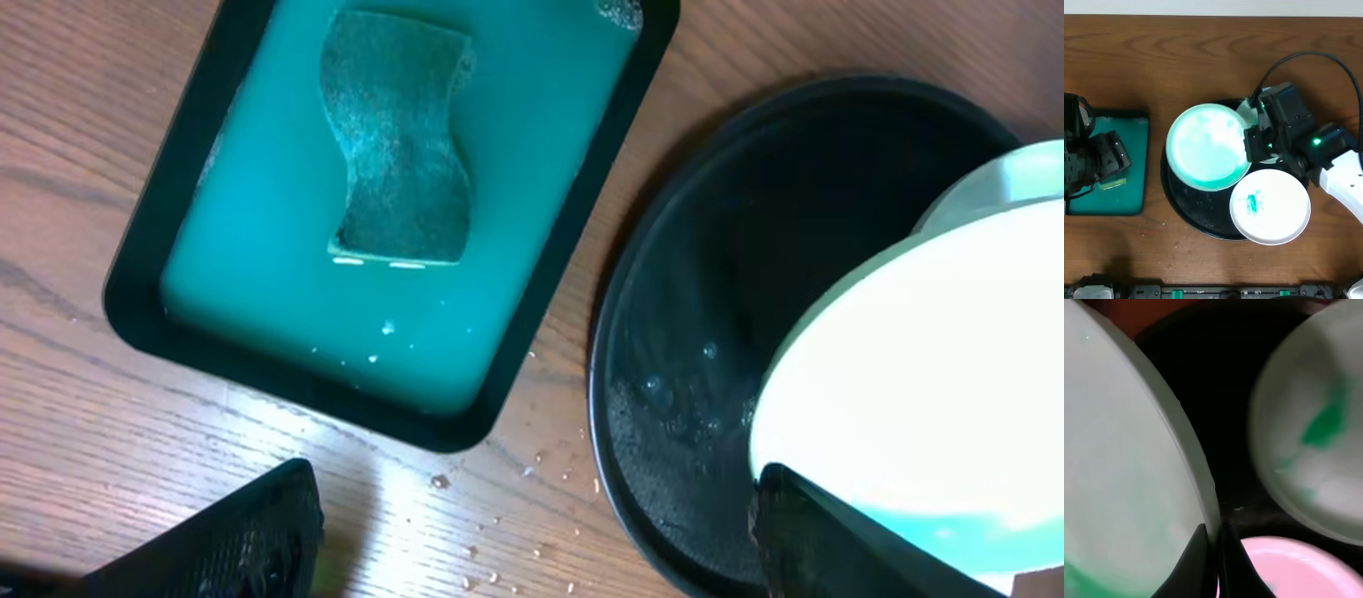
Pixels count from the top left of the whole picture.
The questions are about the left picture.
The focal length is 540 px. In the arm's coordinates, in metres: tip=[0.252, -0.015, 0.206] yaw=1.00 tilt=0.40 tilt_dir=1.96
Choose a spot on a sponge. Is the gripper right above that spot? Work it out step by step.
Sponge: at (396, 141)
Spot straight below the gripper: (444, 311)
Offset right in the picture ≈ -0.023 m
Offset up in the picture ≈ 0.087 m
Picture right, in the arm's axes = (cos(yaw), sin(yaw)) = (cos(1.00), sin(1.00)) = (0.540, 0.841)
Picture up, in the arm's axes = (-sin(yaw), cos(yaw)) = (-0.841, 0.540)
Move = offset right × picture right + offset up × picture up = -0.023 × (0.540, 0.841) + 0.087 × (-0.841, 0.540) = (-0.086, 0.028) m
Target = tip + move = (0.252, -0.015) + (-0.086, 0.028) = (0.166, 0.013) m
Length of the move = √((-0.086)² + 0.028²) = 0.090 m
Lined up (within 0.02 m)? 0.090 ≥ 0.02, so no
